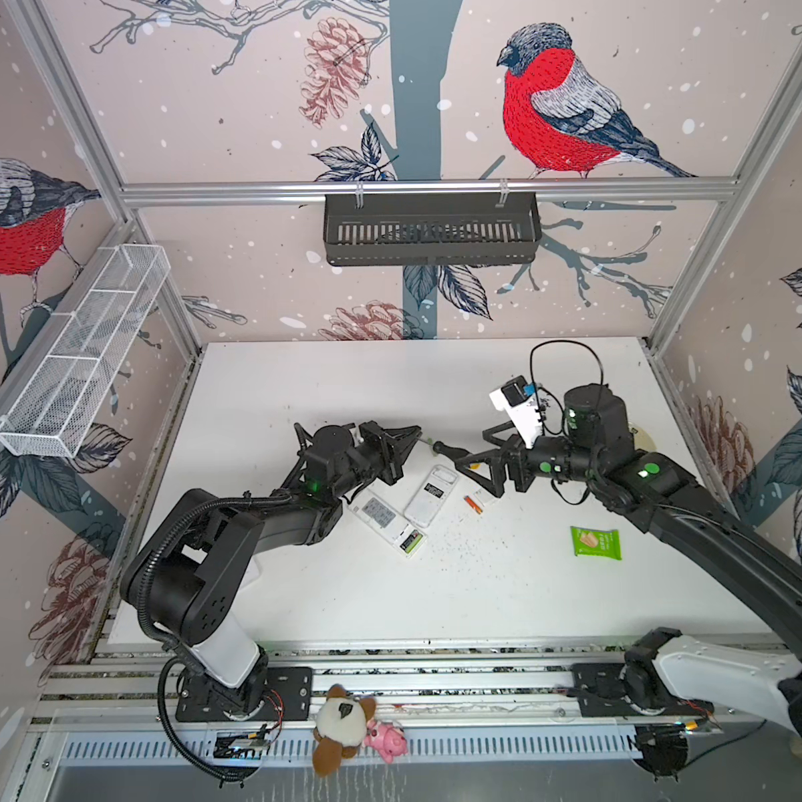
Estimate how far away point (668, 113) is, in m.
0.857
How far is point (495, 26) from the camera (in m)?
0.777
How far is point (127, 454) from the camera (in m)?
1.007
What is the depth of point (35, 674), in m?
0.743
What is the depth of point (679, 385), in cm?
118.2
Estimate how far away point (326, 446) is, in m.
0.700
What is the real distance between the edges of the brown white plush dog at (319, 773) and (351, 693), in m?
0.103
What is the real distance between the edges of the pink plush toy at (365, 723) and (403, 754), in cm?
6.5
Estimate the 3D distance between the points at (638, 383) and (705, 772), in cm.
74.3
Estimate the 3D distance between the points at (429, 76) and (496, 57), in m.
0.113
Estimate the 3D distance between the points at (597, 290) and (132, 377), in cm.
106.0
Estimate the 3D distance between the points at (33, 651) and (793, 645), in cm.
97.6
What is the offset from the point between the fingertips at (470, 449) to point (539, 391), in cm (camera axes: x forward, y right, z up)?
-9.5, 7.7, 8.8
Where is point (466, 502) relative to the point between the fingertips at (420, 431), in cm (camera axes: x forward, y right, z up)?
9.0, 9.4, -14.7
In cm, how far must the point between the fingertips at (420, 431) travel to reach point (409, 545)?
21.4
